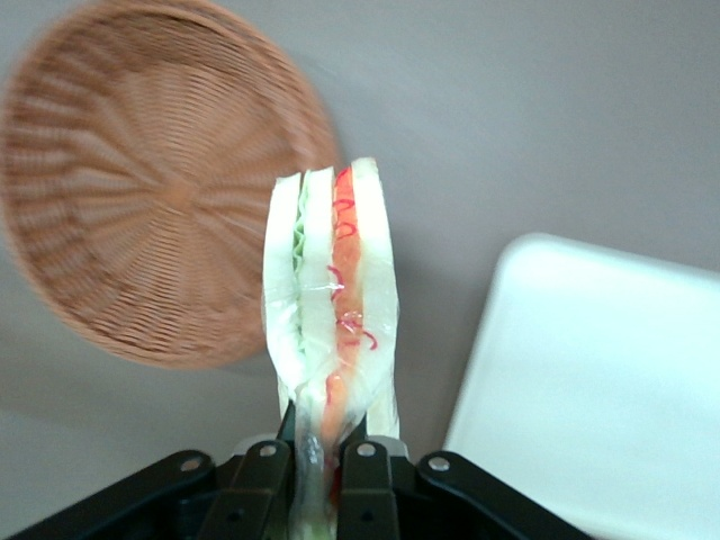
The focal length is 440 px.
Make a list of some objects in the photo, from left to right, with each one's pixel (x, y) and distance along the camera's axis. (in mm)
1. brown wicker basket: [145, 143], 381 mm
2. white plastic tray: [591, 388], 402 mm

